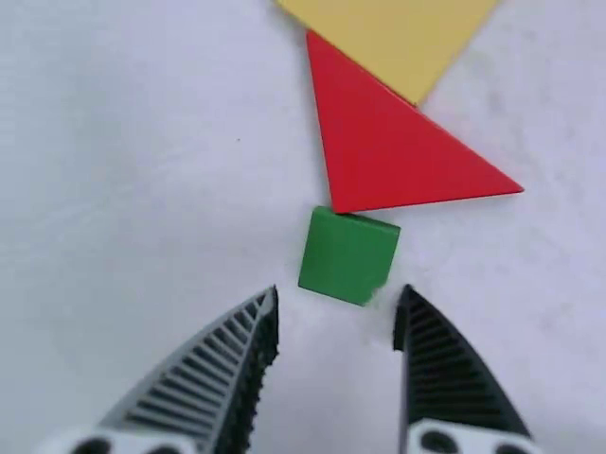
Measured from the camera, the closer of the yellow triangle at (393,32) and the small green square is the yellow triangle.
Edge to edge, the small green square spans 3.3 cm.
